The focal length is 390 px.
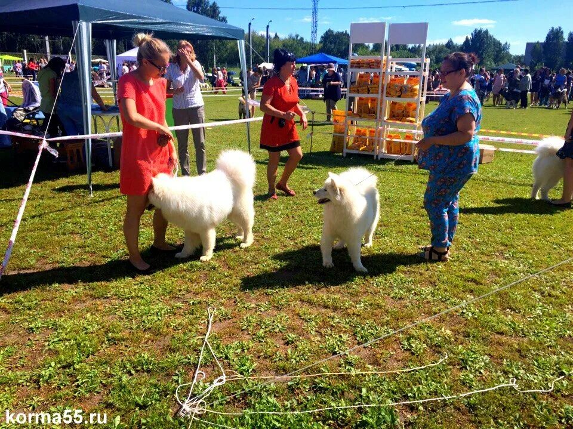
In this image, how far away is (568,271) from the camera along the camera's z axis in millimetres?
4148

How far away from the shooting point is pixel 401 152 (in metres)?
9.66

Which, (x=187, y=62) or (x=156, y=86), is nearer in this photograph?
(x=156, y=86)

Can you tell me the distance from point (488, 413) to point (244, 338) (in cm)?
172

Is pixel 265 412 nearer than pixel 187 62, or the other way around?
pixel 265 412

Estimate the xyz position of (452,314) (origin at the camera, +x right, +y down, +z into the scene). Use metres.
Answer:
(1.44, 0.86, 3.40)

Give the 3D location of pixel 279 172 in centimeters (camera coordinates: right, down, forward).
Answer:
(-16, -87, 820)

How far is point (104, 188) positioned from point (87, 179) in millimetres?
805

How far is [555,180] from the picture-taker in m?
6.37

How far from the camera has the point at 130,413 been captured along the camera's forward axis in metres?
2.33

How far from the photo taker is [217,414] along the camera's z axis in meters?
2.33

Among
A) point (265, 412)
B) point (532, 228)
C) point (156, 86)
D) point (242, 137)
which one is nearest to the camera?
point (265, 412)

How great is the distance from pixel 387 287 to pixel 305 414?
179cm

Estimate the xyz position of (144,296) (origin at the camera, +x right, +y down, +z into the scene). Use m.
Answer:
(-1.29, 0.75, 3.58)

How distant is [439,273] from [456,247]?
0.82m

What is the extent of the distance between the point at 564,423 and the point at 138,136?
12.2ft

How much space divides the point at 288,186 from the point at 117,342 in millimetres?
4725

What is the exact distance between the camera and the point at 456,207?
13.9 ft

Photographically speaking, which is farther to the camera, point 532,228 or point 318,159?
point 318,159

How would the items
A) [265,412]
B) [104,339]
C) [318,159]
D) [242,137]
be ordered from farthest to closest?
1. [242,137]
2. [318,159]
3. [104,339]
4. [265,412]

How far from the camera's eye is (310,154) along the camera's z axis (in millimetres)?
10062

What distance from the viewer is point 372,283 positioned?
12.8 ft

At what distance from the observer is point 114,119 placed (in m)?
14.5
